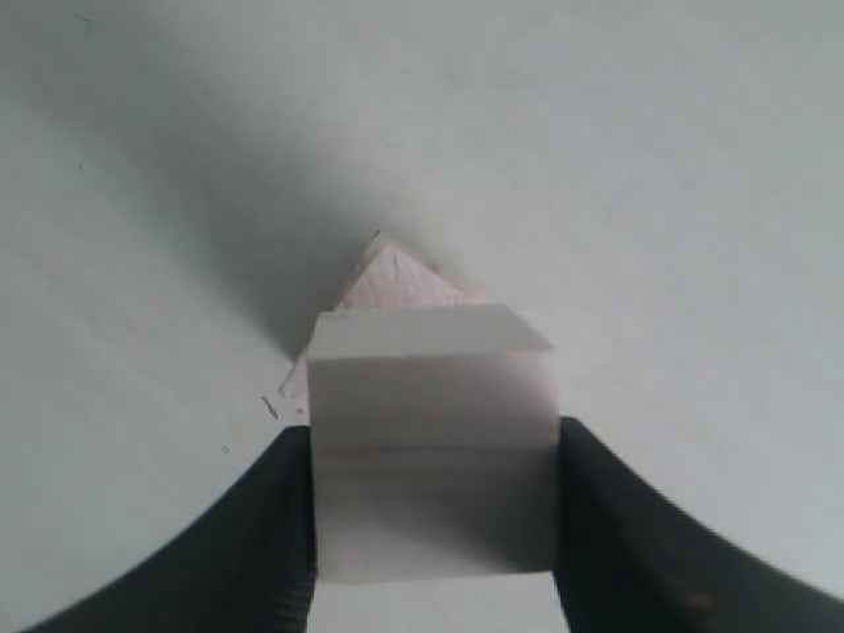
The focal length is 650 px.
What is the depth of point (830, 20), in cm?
37.7
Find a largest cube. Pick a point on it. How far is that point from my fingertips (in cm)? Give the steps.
Where the fingertips would meet: pixel (428, 473), depth ≈ 12.0 cm
Largest cube: pixel (435, 398), depth ≈ 10.4 cm
Forward = object depth - fingertip depth = 10.4 - 12.0 = -1.6 cm
Right of the fingertips ≈ 0.1 cm
Down from the fingertips ≈ -1.6 cm
Total distance = √(forward² + right² + down²) = √((-1.6)² + 0.1² + (-1.6)²) = 2.3 cm
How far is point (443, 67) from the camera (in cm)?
36.8
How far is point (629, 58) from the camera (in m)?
0.372
